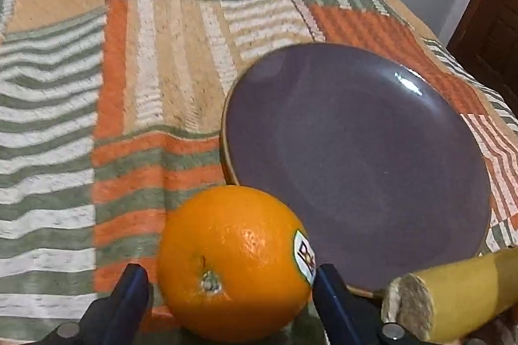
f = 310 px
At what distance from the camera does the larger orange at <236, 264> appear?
approx. 4.0 inches
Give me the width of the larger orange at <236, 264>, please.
approx. 2.3 inches
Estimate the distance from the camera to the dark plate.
approx. 7.6 inches
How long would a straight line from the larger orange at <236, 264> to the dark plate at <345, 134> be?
approx. 5.3 inches
